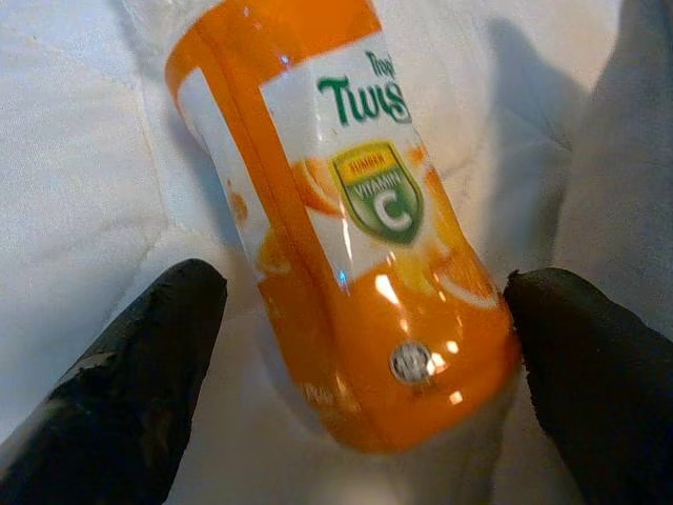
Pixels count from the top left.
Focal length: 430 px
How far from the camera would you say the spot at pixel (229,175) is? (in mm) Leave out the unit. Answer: 93
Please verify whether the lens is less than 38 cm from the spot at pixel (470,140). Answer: Yes
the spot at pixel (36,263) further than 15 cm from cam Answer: No
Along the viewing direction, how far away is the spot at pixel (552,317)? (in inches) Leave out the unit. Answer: 3.2
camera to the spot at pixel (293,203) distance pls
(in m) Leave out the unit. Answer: 0.085
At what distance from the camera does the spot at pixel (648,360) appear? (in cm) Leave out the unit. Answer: 6.2
